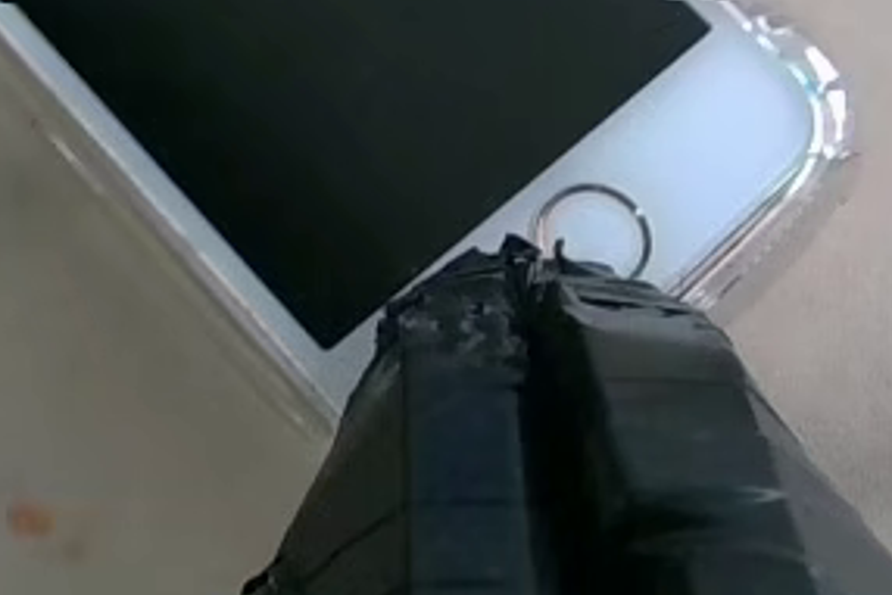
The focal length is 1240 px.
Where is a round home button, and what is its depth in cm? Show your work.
Pixel: (597, 219)
Edges: (543, 207), (649, 243)
Span in pixels = sqrt((649 - 543)^2 + (243 - 207)^2) = 112 px
True span: about 1.0 cm
Depth = focal length * true span / span in pixels = 1240 * 1.0 / 112 = 11.1 cm
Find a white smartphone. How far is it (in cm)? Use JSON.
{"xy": [484, 76], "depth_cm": 11.5}
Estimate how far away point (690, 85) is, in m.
0.116
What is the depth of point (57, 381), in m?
0.114
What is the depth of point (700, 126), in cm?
11.4
